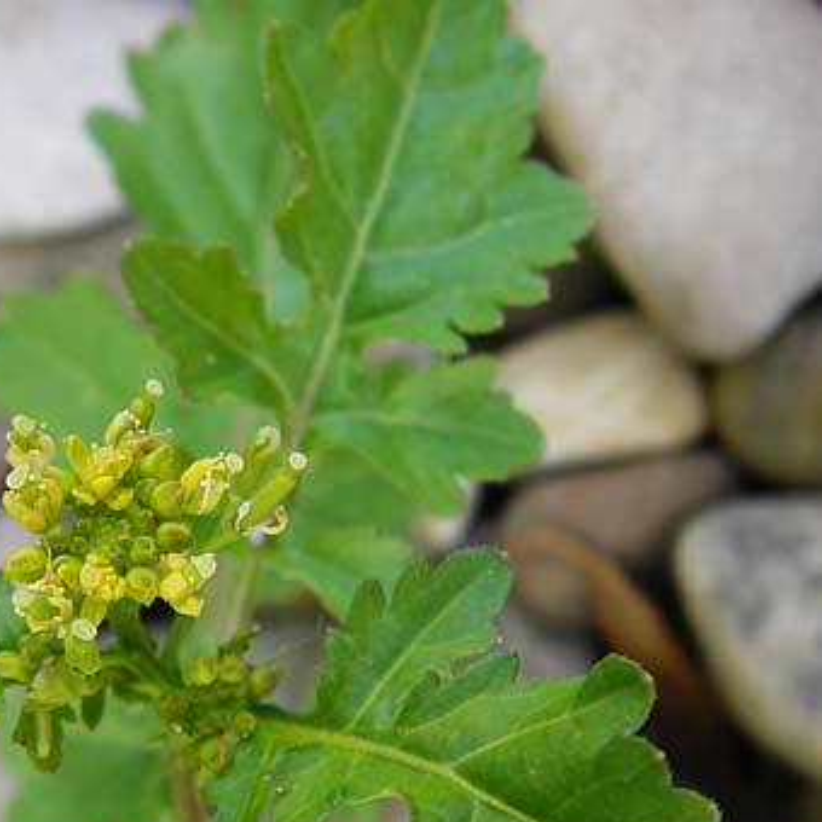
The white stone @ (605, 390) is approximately 1.9 cm in width.
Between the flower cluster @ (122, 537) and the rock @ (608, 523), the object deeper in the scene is the rock.
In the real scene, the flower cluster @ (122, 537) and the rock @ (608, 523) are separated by 10.2 cm, point to point.
